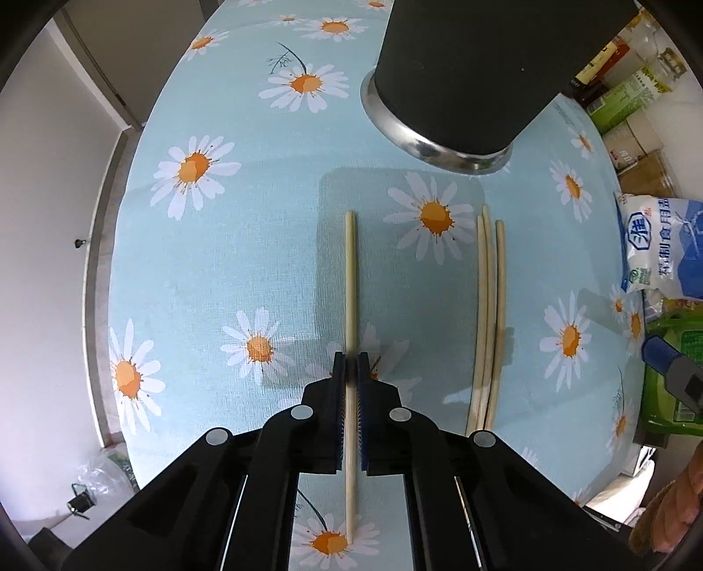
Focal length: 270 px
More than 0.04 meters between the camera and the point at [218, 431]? Yes
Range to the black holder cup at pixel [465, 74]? Roughly 0.087 meters from the viewpoint.
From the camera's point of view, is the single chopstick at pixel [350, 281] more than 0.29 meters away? No
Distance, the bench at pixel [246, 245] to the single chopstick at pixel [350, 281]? Estimated: 0.057 meters.
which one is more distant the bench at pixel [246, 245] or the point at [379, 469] My answer is the bench at pixel [246, 245].
